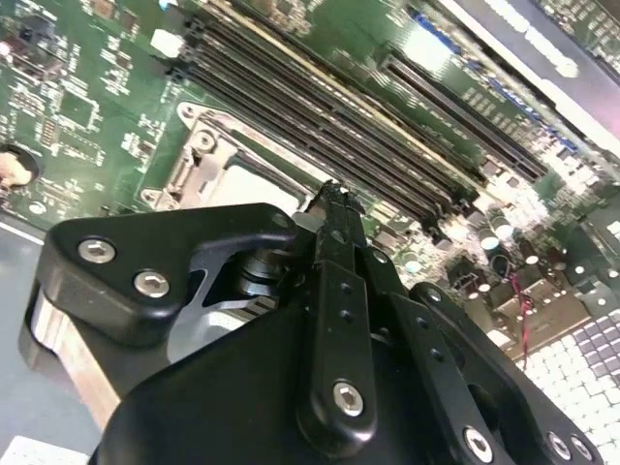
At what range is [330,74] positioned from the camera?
157mm

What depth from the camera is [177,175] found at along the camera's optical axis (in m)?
0.188

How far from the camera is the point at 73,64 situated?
16.5 centimetres

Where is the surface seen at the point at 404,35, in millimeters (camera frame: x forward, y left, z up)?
(148, -37, 76)

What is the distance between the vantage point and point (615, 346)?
171 mm

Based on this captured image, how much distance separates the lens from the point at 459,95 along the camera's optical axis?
159 mm

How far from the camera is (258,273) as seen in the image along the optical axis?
0.108 m

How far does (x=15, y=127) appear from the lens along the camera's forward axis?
0.608 feet

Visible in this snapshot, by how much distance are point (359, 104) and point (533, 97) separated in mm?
82

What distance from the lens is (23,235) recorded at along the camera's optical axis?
8.64 inches

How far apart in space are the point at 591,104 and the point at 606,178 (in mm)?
113

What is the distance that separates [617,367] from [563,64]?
0.147 meters

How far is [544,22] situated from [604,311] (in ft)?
0.515

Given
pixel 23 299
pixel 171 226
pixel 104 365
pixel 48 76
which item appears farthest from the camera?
pixel 23 299

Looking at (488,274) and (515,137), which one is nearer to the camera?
(515,137)

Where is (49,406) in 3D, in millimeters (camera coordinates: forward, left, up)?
(175, 119, -81)

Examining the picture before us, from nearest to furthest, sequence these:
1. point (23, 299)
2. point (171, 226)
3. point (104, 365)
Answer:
1. point (104, 365)
2. point (171, 226)
3. point (23, 299)

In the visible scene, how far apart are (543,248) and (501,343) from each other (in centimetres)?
5.7

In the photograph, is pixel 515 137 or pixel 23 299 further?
pixel 23 299

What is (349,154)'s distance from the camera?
0.179 meters

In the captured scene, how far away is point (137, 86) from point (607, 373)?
24.4cm

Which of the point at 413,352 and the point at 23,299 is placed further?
the point at 23,299

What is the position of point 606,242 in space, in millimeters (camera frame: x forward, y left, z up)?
(177, -139, -6)
